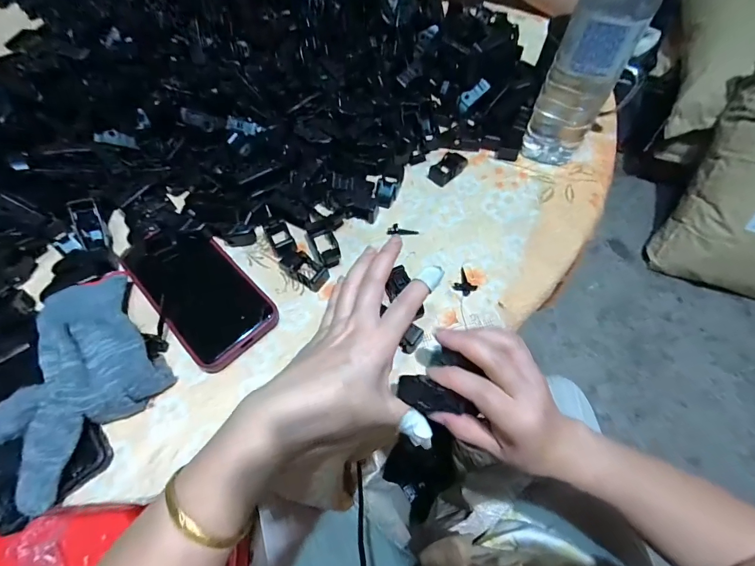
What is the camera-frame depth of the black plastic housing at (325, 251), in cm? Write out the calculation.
Edge pixels: (325, 229), (325, 267)
Physical span across the line of sight ~ 3.8 cm
Span in pixels = 267 - 229 = 38 px
Focal length ~ 370 px
Distance = focal length * physical span / span in pixels = 370 * 3.8 / 38 = 37.0 cm
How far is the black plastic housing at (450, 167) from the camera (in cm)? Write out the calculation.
Edge pixels: (432, 181), (462, 155)
Physical span across the line of sight ~ 4.5 cm
Span in pixels = sqrt((462 - 432)**2 + (181 - 155)**2) = 40 px
Distance = focal length * physical span / span in pixels = 370 * 4.5 / 40 = 41.6 cm
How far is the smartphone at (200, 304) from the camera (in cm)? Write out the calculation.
Edge pixels: (133, 246), (230, 364)
Physical span across the line of sight ~ 13.5 cm
Span in pixels = sqrt((230 - 133)**2 + (364 - 246)**2) = 153 px
Distance = focal length * physical span / span in pixels = 370 * 13.5 / 153 = 32.6 cm
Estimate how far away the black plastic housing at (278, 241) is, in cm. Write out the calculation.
Edge pixels: (270, 222), (287, 255)
Physical span across the line of sight ~ 3.7 cm
Span in pixels = sqrt((287 - 270)**2 + (255 - 222)**2) = 37 px
Distance = focal length * physical span / span in pixels = 370 * 3.7 / 37 = 37.0 cm
